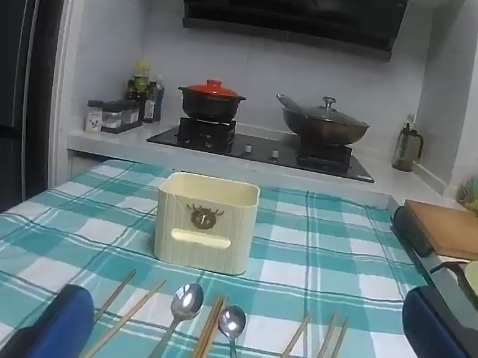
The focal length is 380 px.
If the frame were rotated by one half-turn, where would the chopstick at 305,319 sit relative to the large spoon at 186,302, right or left?
left

Camera's view: is leftward or rightward the way to push the chopstick at 305,319 so it ends up touching the large spoon at 186,302?
leftward

